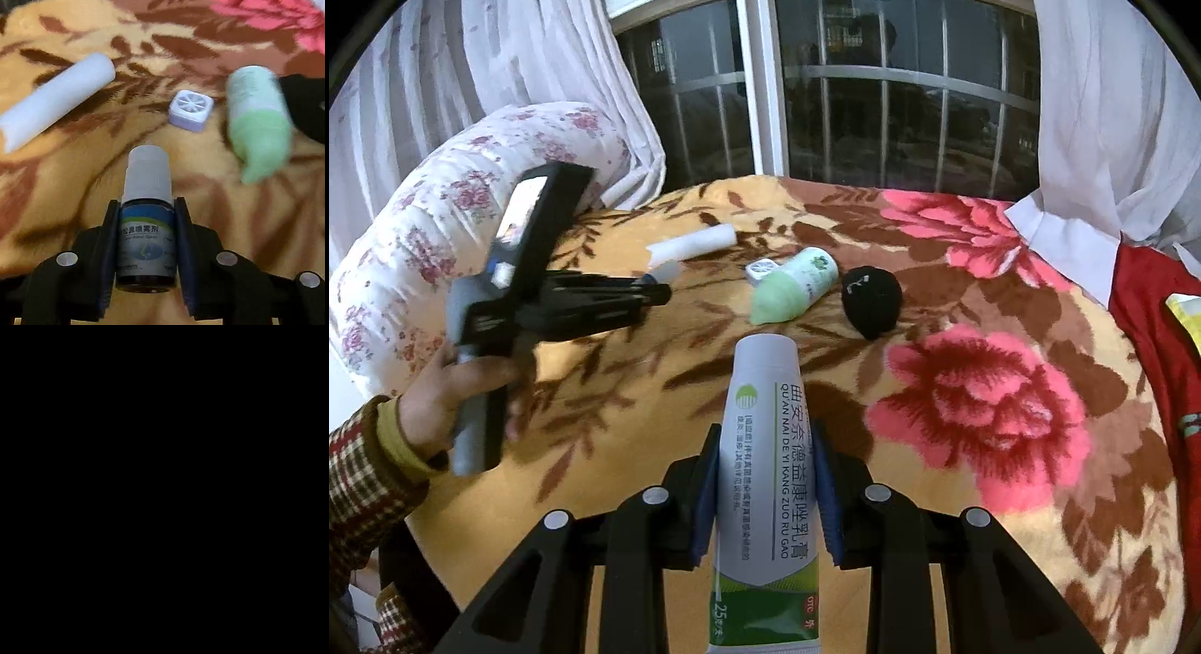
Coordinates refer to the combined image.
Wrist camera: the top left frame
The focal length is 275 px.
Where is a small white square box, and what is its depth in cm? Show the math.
Position in the image: (191, 109)
Endpoints: (170, 103), (208, 117)
Apparent size = sqrt((208 - 170)^2 + (117 - 103)^2) = 40 px
True size: about 3.3 cm
Depth = focal length * true size / apparent size = 275 * 3.3 / 40 = 22.7 cm
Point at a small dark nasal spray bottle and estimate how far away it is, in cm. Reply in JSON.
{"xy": [146, 237], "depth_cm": 9.7}
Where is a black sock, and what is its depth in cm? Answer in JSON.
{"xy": [320, 111], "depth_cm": 19.2}
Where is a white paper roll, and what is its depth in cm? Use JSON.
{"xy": [57, 100], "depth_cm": 20.9}
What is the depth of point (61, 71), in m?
0.261
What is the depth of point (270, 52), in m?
0.301
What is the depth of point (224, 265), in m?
0.074
